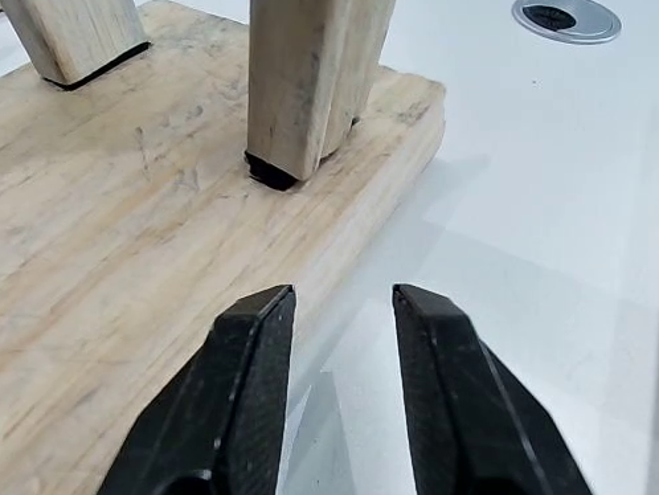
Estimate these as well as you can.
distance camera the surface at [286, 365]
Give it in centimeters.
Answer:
About 9.6 centimeters.
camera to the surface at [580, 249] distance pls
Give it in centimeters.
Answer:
The surface at [580, 249] sits about 14.0 centimeters away.
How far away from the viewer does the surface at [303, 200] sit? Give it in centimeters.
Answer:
Looks like 11.9 centimeters.
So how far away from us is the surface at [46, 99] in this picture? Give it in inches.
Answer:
The depth is 5.8 inches.
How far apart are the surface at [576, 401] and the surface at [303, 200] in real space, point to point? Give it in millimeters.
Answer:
Roughly 96 millimeters in a straight line.
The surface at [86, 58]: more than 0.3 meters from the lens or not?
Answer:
no
